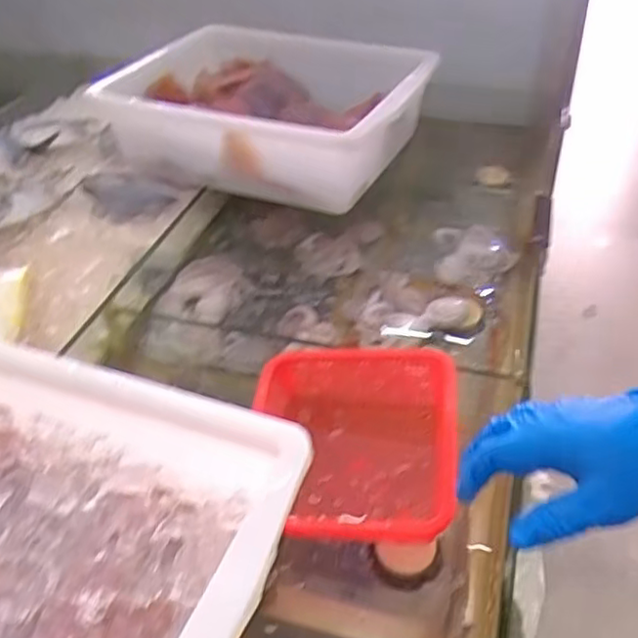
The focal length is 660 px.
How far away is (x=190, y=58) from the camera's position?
1.035m

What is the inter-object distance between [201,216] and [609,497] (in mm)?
695

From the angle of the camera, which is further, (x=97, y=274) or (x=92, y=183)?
(x=92, y=183)

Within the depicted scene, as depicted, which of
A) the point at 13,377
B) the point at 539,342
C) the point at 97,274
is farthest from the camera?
the point at 539,342

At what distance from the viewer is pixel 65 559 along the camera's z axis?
46.2cm

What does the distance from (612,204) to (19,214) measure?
1.716 metres

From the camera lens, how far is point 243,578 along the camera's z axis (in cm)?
41.4

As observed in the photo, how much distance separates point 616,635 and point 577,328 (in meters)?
0.819

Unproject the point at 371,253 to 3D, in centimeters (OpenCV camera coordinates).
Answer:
(7.4, -9.2, 92.1)

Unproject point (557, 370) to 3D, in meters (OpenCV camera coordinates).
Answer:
(0.641, 0.139, 1.752)

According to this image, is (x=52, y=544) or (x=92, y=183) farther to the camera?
(x=92, y=183)

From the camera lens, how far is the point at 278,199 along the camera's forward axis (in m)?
0.880

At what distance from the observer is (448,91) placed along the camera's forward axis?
110.3 centimetres

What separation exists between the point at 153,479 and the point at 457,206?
63.5 centimetres

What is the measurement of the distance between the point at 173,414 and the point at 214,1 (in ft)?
2.976

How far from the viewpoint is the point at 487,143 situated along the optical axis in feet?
3.744

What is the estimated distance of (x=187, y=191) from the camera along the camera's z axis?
3.102 feet

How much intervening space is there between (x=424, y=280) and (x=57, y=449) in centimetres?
51.3

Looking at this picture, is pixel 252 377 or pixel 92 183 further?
pixel 92 183

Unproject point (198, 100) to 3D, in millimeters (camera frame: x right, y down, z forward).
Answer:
(-173, -315, 955)

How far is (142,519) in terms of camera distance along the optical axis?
1.642 ft

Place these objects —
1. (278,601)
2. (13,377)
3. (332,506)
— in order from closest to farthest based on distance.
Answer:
(13,377)
(278,601)
(332,506)

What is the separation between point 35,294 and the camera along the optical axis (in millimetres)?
804
